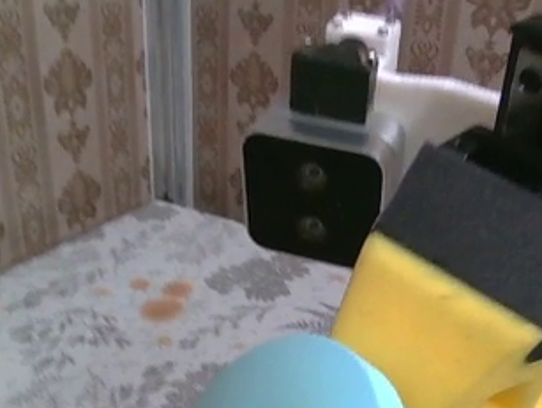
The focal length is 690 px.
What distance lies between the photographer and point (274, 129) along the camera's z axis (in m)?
0.189

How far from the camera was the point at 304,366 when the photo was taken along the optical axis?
101 mm

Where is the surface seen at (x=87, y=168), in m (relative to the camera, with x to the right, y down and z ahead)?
(-0.212, -0.040, 0.853)

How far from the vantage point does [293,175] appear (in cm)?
19.1

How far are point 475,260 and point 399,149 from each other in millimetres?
82

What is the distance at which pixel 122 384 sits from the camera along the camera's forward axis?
56.1 cm

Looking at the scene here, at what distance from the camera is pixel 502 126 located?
0.155 metres

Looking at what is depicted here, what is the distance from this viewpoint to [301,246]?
204mm

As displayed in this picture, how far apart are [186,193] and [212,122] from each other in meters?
0.107

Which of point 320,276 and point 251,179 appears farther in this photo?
point 320,276

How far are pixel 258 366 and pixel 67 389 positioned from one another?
0.492m

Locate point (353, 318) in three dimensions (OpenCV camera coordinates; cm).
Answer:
(1.4, 1.9, 11.1)

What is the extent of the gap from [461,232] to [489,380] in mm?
28

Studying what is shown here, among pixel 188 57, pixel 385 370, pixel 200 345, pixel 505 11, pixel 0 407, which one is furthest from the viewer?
pixel 188 57

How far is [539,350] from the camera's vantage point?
0.098 m

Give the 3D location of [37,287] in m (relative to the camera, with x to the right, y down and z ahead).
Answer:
(-0.224, 0.082, 0.705)

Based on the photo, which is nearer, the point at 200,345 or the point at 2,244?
the point at 200,345

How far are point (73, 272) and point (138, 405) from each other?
235 millimetres

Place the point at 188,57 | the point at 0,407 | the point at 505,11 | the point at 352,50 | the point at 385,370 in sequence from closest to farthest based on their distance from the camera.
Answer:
the point at 385,370 < the point at 352,50 < the point at 0,407 < the point at 505,11 < the point at 188,57

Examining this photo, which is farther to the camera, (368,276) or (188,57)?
(188,57)

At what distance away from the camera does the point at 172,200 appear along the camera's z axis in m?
0.960

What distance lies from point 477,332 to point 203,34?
0.826 metres

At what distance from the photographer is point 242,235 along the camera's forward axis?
0.830 metres
